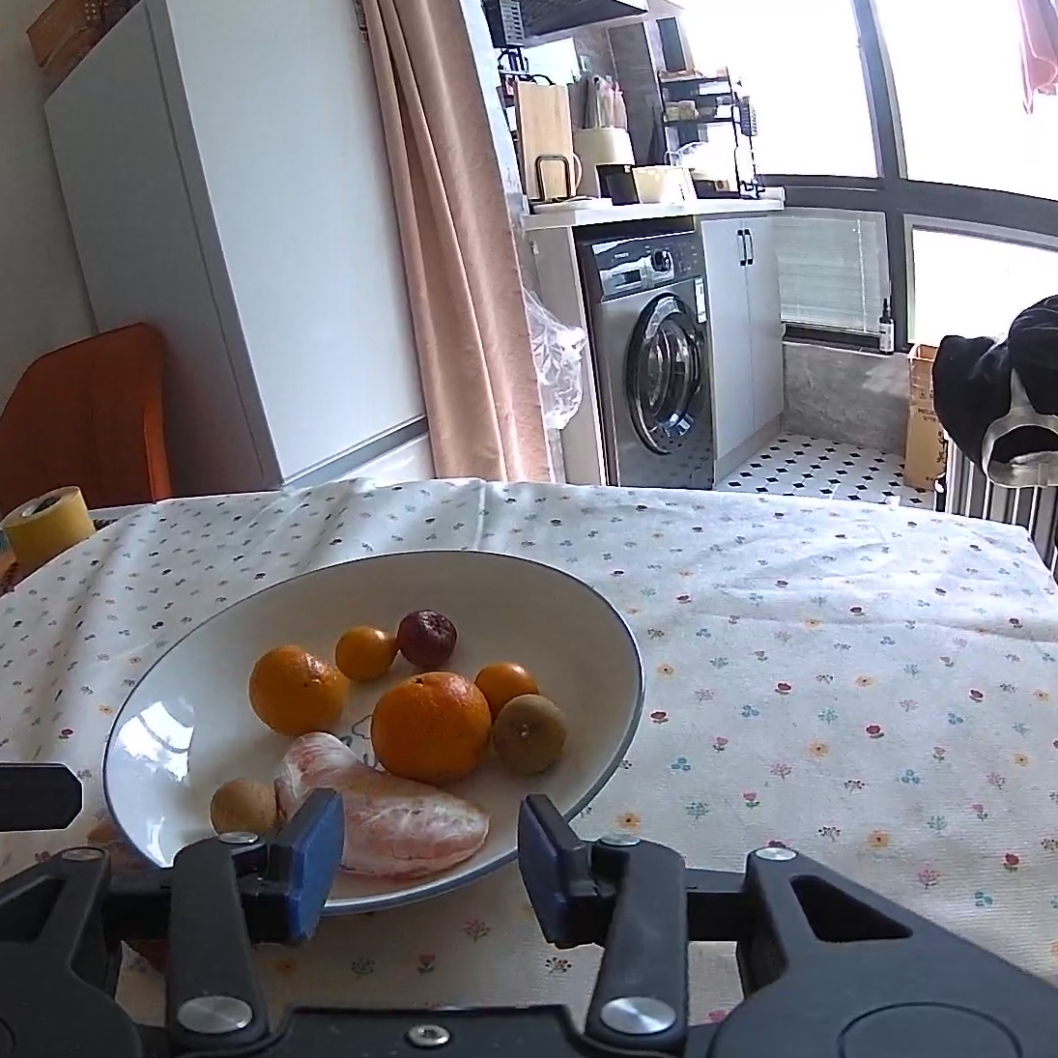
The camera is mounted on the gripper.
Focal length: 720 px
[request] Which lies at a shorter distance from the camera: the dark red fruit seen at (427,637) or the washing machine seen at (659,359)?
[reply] The dark red fruit
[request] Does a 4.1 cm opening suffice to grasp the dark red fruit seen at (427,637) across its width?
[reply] Yes
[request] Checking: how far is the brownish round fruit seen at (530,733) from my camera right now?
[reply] 24.8 cm
